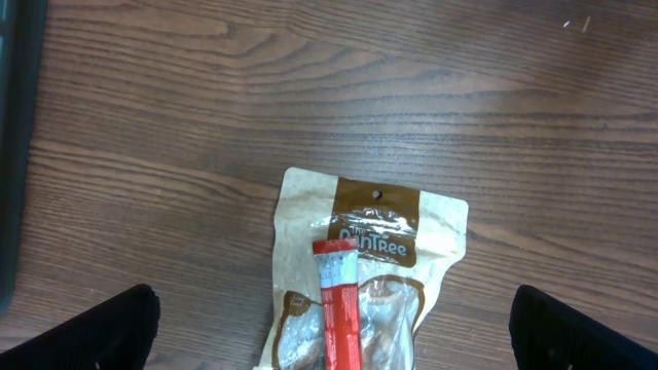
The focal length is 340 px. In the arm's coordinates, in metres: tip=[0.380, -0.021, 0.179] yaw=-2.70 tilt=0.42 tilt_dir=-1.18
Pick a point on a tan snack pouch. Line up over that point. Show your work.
Tan snack pouch: at (405, 222)
Going straight down, the gripper lands at: (323, 222)
Offset right in the picture ≈ 0.065 m
Offset up in the picture ≈ 0.000 m
Picture right, in the arm's axes = (cos(yaw), sin(yaw)) = (cos(-2.70), sin(-2.70)) = (-0.904, -0.427)
Picture up, in the arm's axes = (-sin(yaw), cos(yaw)) = (0.427, -0.904)
Move = offset right × picture right + offset up × picture up = 0.065 × (-0.904, -0.427) + 0.000 × (0.427, -0.904) = (-0.059, -0.028) m
Goal = tip + move = (0.380, -0.021) + (-0.059, -0.028) = (0.321, -0.049) m
Length of the move = √((-0.059)² + (-0.028)²) = 0.065 m
Lined up before moving (within 0.02 m)? 0.065 ≥ 0.02, so no
